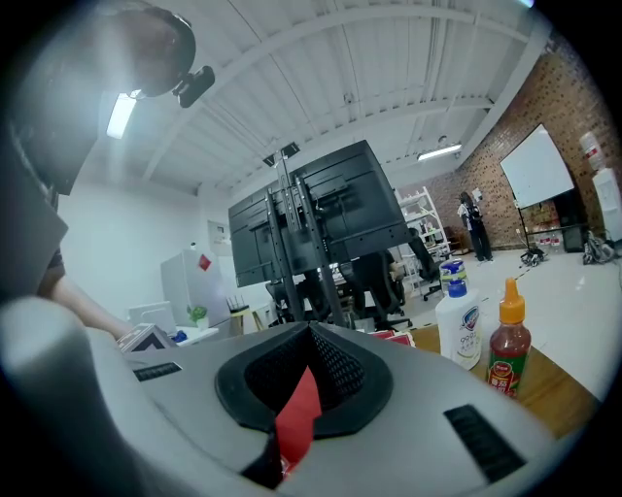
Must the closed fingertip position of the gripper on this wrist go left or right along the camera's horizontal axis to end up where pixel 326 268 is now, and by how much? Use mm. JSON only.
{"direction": "right", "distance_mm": 84}

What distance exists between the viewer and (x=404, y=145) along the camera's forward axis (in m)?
2.64

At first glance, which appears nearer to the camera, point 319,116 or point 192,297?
point 192,297

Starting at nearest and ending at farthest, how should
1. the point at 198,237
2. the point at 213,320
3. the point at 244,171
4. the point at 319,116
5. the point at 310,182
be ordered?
1. the point at 310,182
2. the point at 213,320
3. the point at 319,116
4. the point at 198,237
5. the point at 244,171

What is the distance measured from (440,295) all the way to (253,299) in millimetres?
3218

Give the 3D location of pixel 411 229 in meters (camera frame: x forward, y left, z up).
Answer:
(2.048, -1.607, 0.305)

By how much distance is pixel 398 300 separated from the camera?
4.655 feet

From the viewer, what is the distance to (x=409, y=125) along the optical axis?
80.94 inches

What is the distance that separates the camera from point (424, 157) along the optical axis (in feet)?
8.06

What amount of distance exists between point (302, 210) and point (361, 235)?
1.161 ft

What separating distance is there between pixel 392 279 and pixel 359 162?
4.190ft

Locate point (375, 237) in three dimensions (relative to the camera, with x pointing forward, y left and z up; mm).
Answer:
(720, -339, 59)

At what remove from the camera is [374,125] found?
1836mm

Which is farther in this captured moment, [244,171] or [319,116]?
[244,171]

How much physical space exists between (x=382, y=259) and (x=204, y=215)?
105.19 inches

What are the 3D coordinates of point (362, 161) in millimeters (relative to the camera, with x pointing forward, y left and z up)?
(808, -330, 544)

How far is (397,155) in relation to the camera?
3.01m

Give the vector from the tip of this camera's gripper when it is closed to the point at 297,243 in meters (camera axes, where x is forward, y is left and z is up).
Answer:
(0.768, 0.066, 0.087)

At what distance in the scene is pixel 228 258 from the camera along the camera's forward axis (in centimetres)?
232.4

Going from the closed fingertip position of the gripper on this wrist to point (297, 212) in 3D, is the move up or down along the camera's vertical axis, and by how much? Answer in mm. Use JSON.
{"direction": "up", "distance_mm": 263}

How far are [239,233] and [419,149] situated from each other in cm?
450.1

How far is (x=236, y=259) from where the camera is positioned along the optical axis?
1.11 meters

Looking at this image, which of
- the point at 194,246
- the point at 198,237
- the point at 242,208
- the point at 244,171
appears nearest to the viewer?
the point at 242,208

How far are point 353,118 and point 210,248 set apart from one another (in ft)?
10.14

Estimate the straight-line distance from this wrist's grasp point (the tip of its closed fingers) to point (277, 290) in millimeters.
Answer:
2792

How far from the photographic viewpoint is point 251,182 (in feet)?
8.38

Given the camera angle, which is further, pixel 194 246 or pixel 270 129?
pixel 270 129
